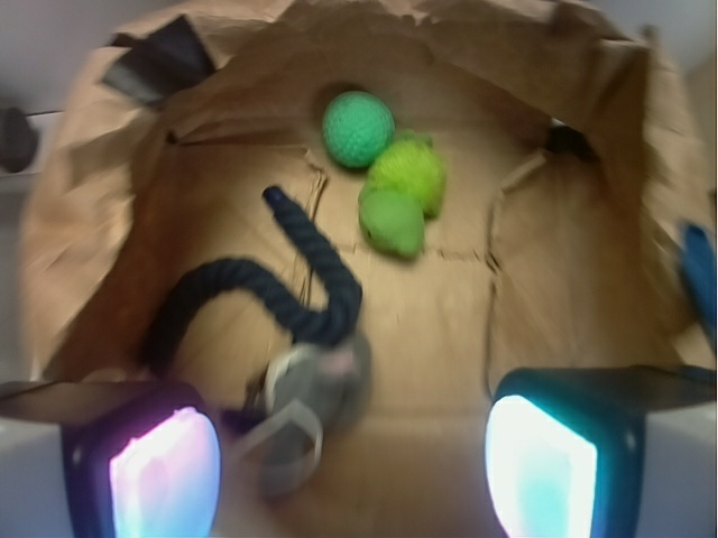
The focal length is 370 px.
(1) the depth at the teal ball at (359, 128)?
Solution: 20.0 cm
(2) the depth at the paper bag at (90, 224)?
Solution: 12.0 cm
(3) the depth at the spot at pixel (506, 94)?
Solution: 21.2 cm
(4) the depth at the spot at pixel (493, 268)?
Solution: 21.5 cm
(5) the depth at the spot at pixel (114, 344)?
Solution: 19.0 cm
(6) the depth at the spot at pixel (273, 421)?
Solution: 19.1 cm
